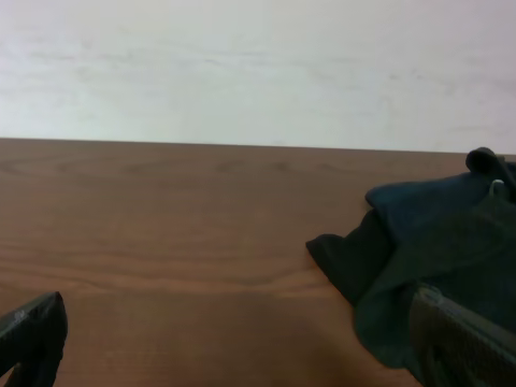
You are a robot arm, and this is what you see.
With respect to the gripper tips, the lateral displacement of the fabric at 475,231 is 20.8 centimeters to the right.
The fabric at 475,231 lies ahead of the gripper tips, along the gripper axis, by 18.8 centimeters.
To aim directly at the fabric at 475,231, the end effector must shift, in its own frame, down.
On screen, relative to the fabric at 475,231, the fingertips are lower.
